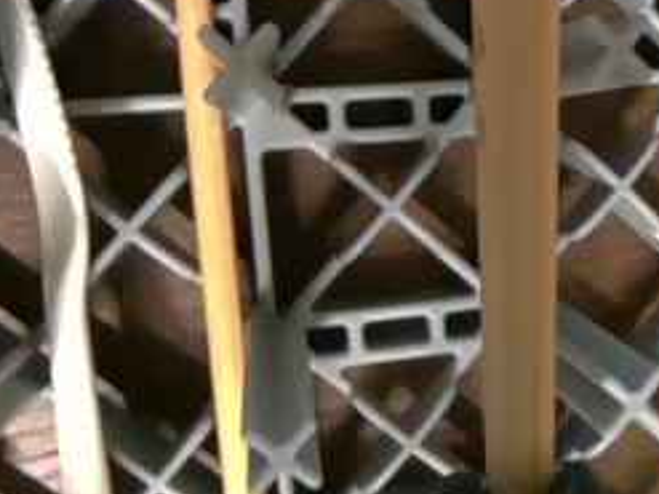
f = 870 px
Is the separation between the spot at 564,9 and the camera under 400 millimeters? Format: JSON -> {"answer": true}
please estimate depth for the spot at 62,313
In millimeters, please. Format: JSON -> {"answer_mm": 184}
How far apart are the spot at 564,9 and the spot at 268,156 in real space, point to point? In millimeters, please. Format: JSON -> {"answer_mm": 76}
